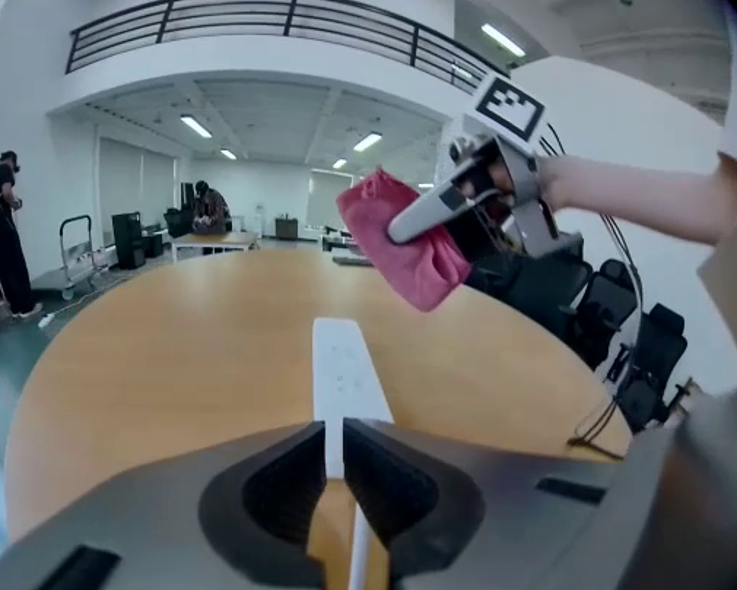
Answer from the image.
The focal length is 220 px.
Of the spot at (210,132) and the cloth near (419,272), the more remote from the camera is the spot at (210,132).
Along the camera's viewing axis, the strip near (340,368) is 20.3 cm out.
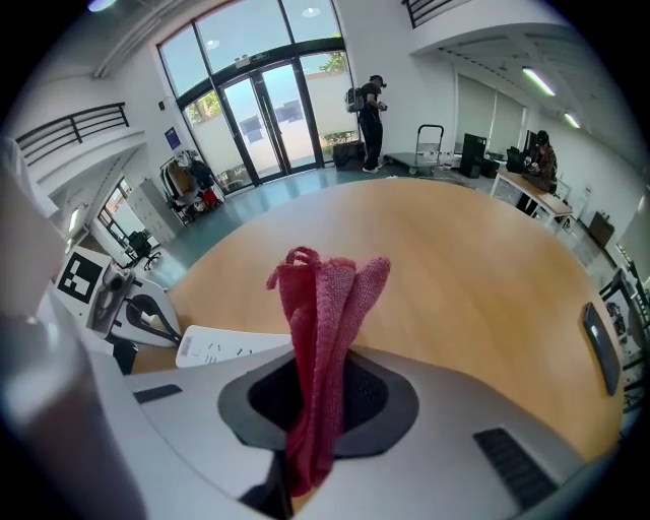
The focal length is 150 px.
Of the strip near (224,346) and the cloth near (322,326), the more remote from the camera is the strip.
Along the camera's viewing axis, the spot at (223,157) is 267.3 cm out.
